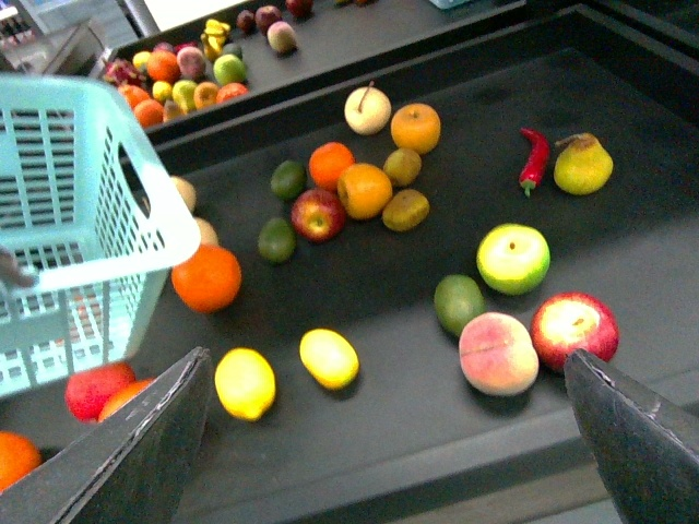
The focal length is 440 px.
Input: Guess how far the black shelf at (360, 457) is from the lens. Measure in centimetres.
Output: Somewhere near 45.4 cm.
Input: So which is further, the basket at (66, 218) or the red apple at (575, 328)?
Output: The basket is farther.
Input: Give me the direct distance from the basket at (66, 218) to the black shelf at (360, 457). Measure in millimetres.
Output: The distance is about 472 mm.
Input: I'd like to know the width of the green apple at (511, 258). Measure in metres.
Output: Roughly 0.082 m.
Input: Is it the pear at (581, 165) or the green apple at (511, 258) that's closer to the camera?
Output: It looks like the green apple is nearer.
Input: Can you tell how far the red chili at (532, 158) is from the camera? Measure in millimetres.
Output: About 649 mm from the camera.
